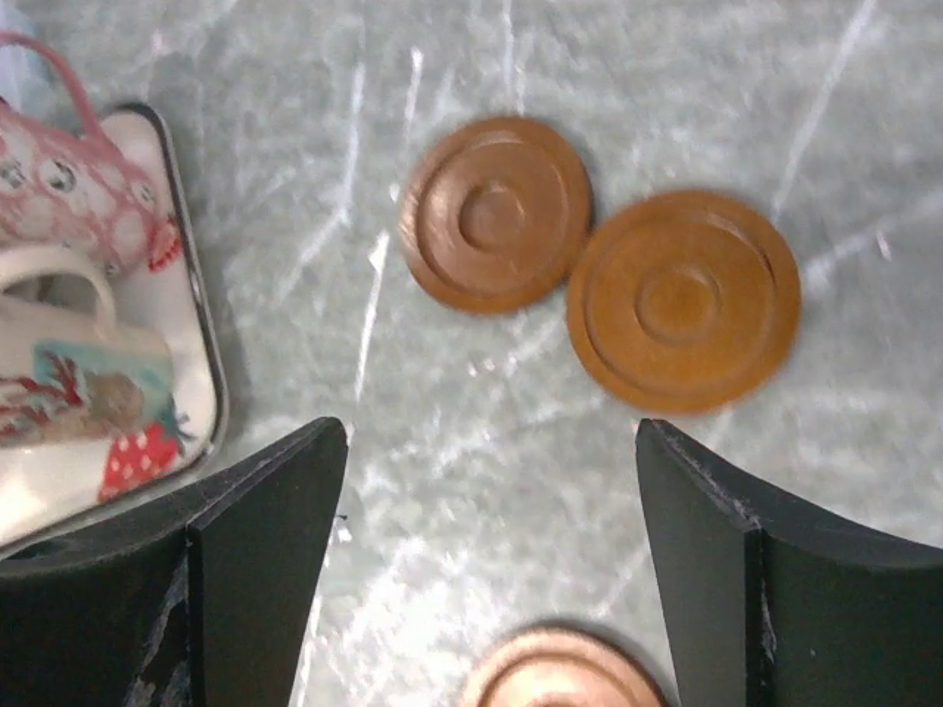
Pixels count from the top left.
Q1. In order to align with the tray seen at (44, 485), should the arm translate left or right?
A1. For the tray seen at (44, 485), it's left.

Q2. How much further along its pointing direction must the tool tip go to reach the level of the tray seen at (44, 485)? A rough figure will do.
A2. 13 cm.

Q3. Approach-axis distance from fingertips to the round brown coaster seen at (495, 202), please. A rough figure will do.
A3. Still 20 cm.

